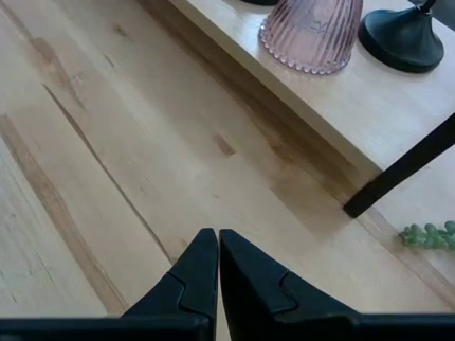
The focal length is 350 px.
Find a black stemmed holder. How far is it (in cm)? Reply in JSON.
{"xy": [399, 38], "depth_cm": 25.2}
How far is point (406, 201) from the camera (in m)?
0.253
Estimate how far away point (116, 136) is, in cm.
24.1
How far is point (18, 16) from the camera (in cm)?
28.8
